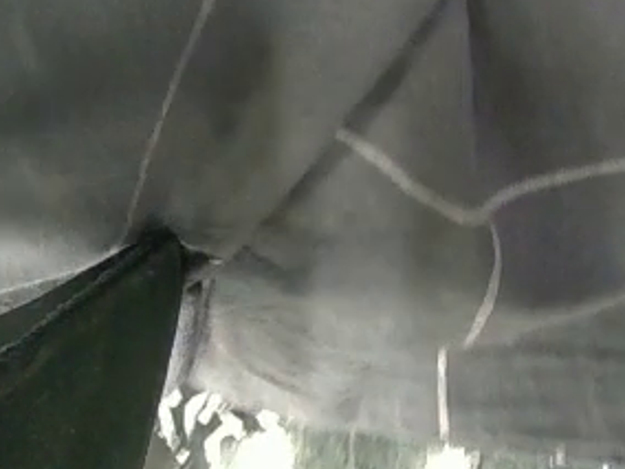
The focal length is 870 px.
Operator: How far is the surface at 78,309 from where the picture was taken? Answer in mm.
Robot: Around 125 millimeters.
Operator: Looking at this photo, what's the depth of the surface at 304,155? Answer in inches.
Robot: Approximately 6.9 inches.
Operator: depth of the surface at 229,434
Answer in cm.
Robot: Around 27.7 centimeters.
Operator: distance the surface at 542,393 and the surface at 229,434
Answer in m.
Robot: My estimate is 0.112 meters.
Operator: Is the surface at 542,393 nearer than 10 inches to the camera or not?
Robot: Yep
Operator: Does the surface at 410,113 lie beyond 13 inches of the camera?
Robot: Nope
